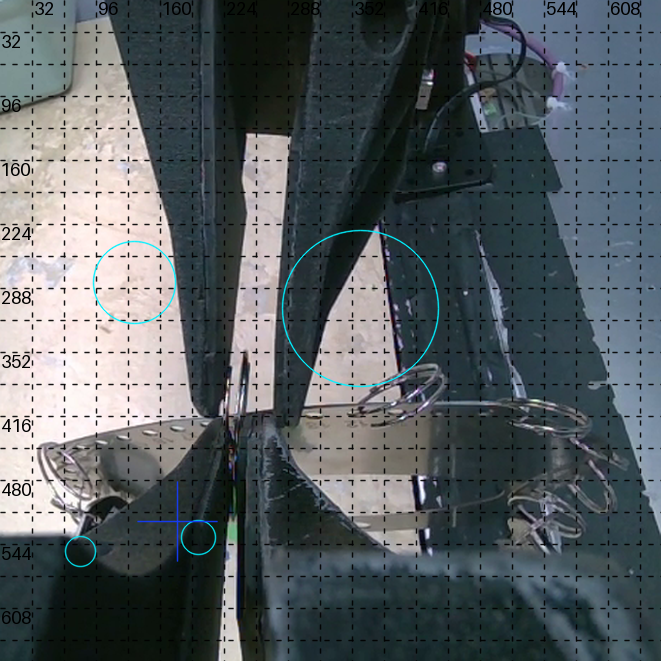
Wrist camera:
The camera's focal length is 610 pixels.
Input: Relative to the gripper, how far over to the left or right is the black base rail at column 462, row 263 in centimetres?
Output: right by 12.8 cm
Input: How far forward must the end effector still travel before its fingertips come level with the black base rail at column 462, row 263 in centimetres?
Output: approximately 21.2 cm
